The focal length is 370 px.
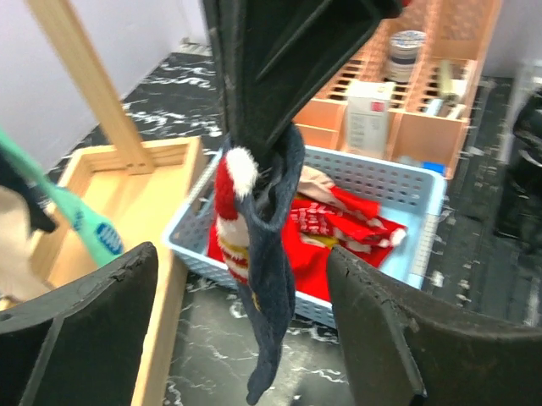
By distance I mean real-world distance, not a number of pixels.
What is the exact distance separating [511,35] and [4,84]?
877 mm

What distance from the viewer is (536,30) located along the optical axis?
63.7cm

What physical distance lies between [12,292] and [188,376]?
0.21 m

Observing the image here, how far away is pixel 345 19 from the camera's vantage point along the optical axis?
14.8cm

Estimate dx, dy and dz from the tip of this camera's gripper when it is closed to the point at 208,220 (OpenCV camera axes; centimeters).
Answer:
(-7.8, 0.6, 37.5)

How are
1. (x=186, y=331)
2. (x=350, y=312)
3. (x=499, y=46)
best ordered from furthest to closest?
(x=499, y=46)
(x=186, y=331)
(x=350, y=312)

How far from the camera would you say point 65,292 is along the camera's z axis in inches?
3.45

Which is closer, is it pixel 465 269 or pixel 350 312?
pixel 350 312

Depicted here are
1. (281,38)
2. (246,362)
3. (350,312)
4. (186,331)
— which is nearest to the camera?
(350,312)

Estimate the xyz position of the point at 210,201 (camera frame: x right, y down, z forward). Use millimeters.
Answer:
(-87, -2, 520)

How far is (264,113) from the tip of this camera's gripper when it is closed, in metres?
0.06

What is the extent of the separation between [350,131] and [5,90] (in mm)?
582

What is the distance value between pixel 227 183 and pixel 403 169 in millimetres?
373

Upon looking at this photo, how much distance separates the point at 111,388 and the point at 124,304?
23mm

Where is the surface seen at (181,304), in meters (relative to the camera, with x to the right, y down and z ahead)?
(-0.119, 0.136, 0.479)

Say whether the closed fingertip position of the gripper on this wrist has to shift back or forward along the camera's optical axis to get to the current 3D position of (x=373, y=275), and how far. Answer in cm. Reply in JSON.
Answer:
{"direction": "back", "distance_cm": 4.3}

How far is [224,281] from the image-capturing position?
462 millimetres

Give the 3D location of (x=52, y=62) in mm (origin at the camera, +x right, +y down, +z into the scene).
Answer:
(-412, -267, 662)

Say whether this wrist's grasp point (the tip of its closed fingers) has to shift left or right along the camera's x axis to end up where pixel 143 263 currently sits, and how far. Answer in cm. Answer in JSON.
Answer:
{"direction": "left", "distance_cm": 3.2}

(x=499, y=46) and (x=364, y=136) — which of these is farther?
(x=499, y=46)

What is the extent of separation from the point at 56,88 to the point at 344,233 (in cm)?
60.9

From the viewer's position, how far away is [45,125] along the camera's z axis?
678 mm

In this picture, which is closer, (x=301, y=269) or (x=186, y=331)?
(x=301, y=269)

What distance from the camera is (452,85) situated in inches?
24.67

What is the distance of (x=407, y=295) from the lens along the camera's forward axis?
0.302 feet

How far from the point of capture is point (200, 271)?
0.48 m

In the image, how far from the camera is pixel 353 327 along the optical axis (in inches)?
4.41
